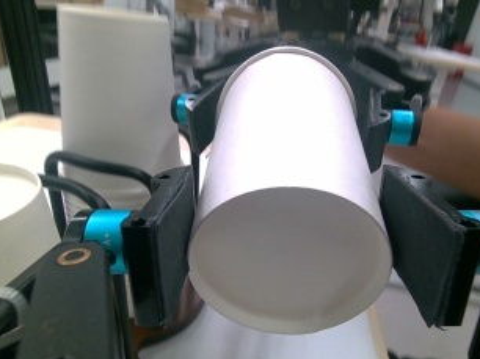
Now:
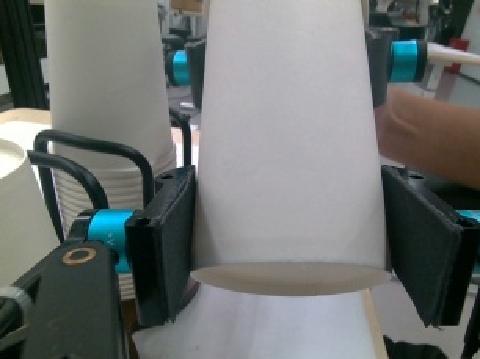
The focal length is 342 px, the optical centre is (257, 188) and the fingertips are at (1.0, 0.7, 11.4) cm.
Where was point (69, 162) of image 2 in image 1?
[80, 186]
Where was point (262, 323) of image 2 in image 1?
[268, 342]
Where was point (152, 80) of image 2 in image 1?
[163, 103]
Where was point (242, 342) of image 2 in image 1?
out of view
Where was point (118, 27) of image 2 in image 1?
[131, 51]
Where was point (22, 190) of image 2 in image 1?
[37, 221]
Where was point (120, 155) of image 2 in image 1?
[128, 177]
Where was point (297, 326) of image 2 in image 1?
[303, 346]
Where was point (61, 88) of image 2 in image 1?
[73, 110]
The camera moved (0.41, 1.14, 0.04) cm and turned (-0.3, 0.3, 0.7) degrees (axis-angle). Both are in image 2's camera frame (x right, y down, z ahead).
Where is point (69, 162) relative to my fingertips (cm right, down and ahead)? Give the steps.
Match in image 1: (80, 186)
Lens distortion: small
Corrected for the turn = (80, 186) rotated by (0.3, -0.3, -0.7) degrees = (78, 186)
Shift in y = 186 - 162 = 24 px
Pixels from centre = 186 - 188 = -2 px
Depth = (focal length * move down - pixels from centre * move ahead) / shift = (342 * 1.14 - (-2) * 0.04) / 24 = (389.88 - (-0.08)) / 24 = 389.96 / 24 = 16.2 cm
Right of the camera = (x - centre x) * depth / focal length = (69 - 257) * 16.2 / 342 = -8.9 cm
Down from the camera = (y - centre y) * depth / focal length = (162 - 188) * 16.2 / 342 = -1.2 cm
From the fingertips = (right, down, depth) - fingertips = (-8.9, -1.2, 16.2) - (1.0, 0.7, 11.4) = (-9.9, -1.9, 4.8) cm
Between the fingers? no
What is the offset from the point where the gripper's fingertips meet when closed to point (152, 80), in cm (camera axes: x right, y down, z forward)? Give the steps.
Match in image 1: (163, 103)
Lens distortion: small
Corrected for the turn = (163, 103) rotated by (0.3, -0.3, -0.7) degrees = (160, 102)
Shift in y = 102 - 80 = 22 px
Pixels from centre = 102 - 188 = -86 px
Depth = (focal length * move down - pixels from centre * move ahead) / shift = (342 * 1.14 - (-86) * 0.04) / 22 = (389.88 - (-3.44)) / 22 = 393.32 / 22 = 17.9 cm
Right of the camera = (x - centre x) * depth / focal length = (152 - 257) * 17.9 / 342 = -5.5 cm
Down from the camera = (y - centre y) * depth / focal length = (80 - 188) * 17.9 / 342 = -5.7 cm
From the fingertips = (right, down, depth) - fingertips = (-5.5, -5.7, 17.9) - (1.0, 0.7, 11.4) = (-6.5, -6.4, 6.5) cm
Between the fingers? no
